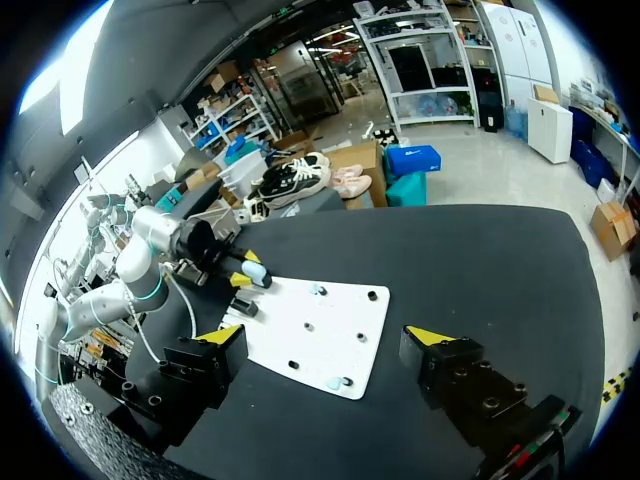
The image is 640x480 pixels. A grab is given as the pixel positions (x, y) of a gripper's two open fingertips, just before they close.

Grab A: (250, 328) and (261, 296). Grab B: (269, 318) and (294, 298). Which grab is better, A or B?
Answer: A

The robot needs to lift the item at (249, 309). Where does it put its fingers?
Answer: [[243, 326], [268, 298]]

